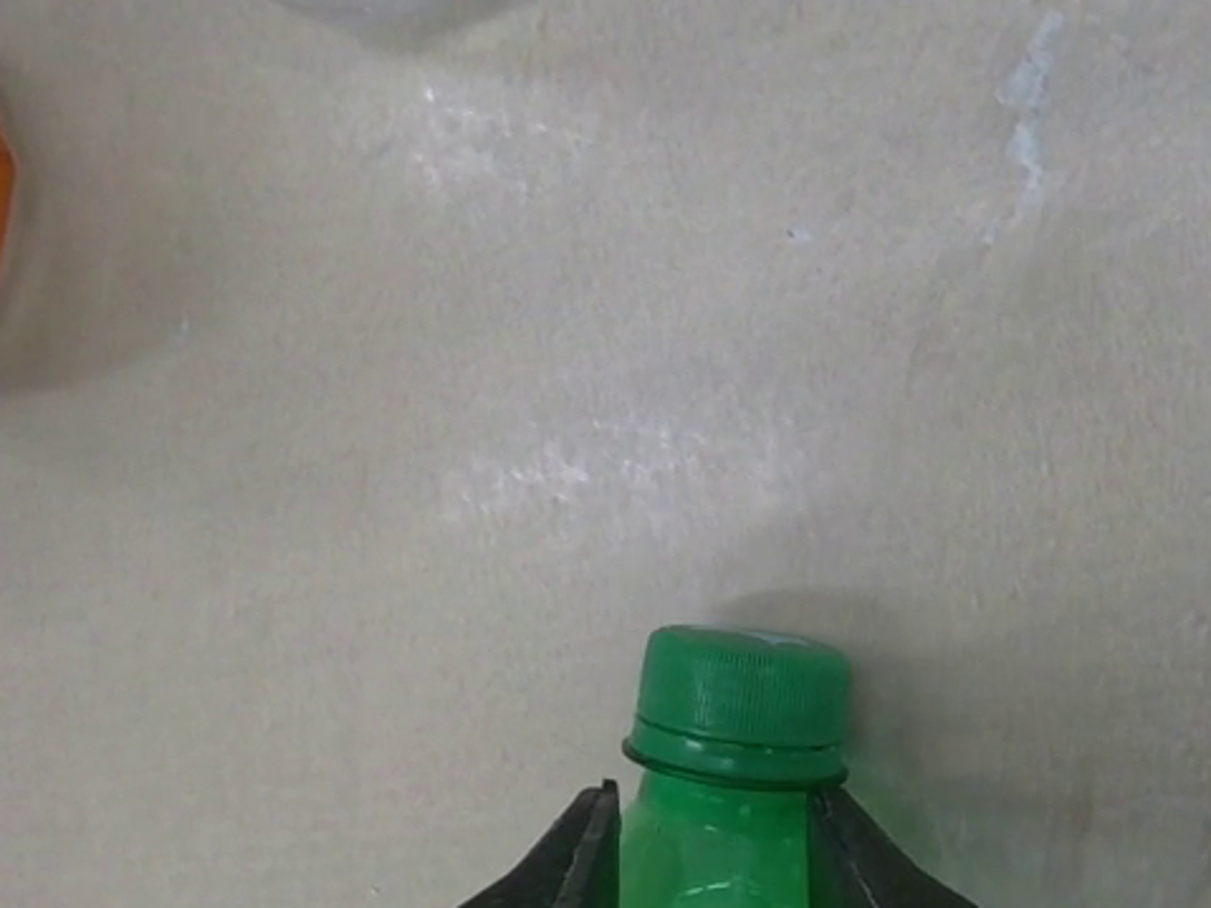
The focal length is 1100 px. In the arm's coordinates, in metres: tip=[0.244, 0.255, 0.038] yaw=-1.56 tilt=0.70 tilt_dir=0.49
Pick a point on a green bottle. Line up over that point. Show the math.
Green bottle: pixel (742, 714)
Going straight down, the gripper lands at: (717, 833)
Error right in the image ≈ 0.003 m
Error up in the image ≈ 0.017 m
Image right, in the arm's axes = (cos(yaw), sin(yaw)) = (cos(-1.56), sin(-1.56)) = (0.011, -1.000)
Image up, in the arm's axes = (-sin(yaw), cos(yaw)) = (1.000, 0.011)
Move = error right * image right + error up * image up = 0.003 * (0.011, -1.000) + 0.017 * (1.000, 0.011) = (0.017, -0.003) m
Goal = tip + move = (0.244, 0.255) + (0.017, -0.003) = (0.261, 0.252) m
Distance to move = sqrt(0.017^2 + (-0.003)^2) = 0.017 m
Lined up before moving (within 0.02 m)? 0.017 < 0.02, so yes
